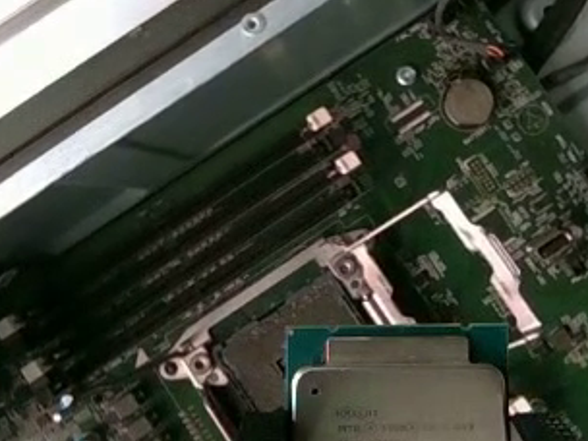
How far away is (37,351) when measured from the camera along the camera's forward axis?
12.58 inches

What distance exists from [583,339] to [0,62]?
278mm

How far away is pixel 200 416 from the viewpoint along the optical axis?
323 millimetres

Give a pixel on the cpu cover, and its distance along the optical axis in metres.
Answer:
[492, 260], 0.308 metres

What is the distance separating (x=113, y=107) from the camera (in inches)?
6.71

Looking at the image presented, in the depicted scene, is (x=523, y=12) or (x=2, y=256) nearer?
(x=2, y=256)

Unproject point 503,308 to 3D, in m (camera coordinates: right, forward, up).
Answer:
(0.085, 0.309, -0.035)

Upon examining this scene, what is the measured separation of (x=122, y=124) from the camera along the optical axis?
172 millimetres

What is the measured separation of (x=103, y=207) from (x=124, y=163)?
68 millimetres

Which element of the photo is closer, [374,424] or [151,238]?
[374,424]

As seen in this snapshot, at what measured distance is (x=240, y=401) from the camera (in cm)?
31.9

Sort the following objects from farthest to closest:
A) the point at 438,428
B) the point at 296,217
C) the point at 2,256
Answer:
the point at 296,217 > the point at 2,256 > the point at 438,428

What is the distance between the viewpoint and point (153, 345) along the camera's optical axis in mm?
324

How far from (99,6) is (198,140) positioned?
9.9 centimetres

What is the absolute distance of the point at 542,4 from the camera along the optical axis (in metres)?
0.317

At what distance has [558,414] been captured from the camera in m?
0.310

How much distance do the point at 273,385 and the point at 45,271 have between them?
0.105 m

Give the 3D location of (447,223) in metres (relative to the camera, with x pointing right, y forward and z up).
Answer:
(0.063, 0.311, -0.001)
